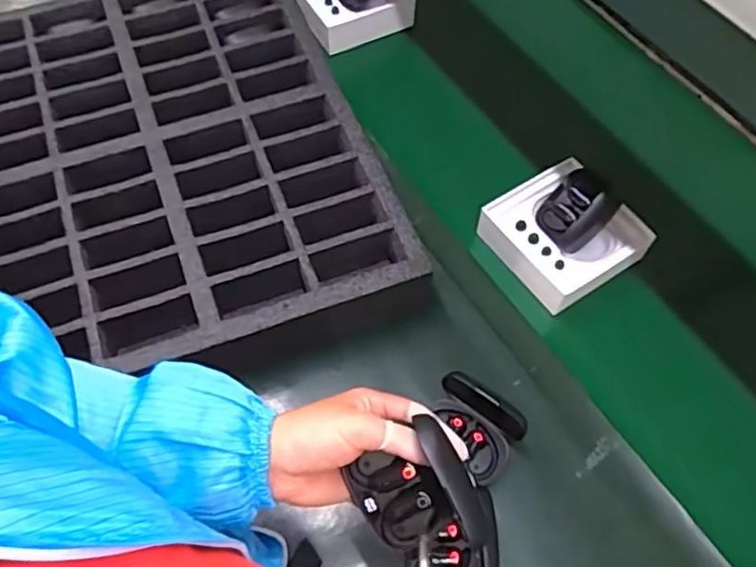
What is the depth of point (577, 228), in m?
0.673
